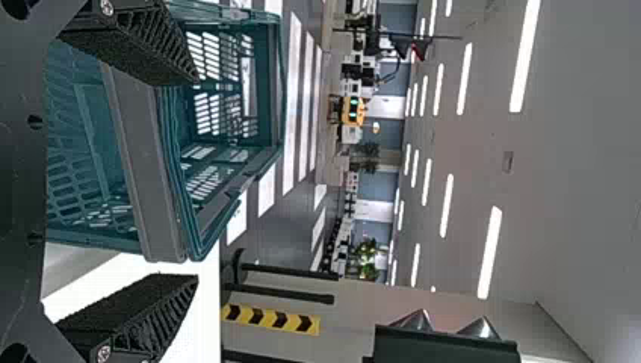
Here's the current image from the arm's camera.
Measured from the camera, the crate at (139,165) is 23cm away.
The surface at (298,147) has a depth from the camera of 481cm.
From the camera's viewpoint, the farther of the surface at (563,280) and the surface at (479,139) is the surface at (479,139).
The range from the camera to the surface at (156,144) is 23cm.
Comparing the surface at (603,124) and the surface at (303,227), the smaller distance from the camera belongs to the surface at (603,124).
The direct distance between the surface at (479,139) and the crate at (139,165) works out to 530cm.
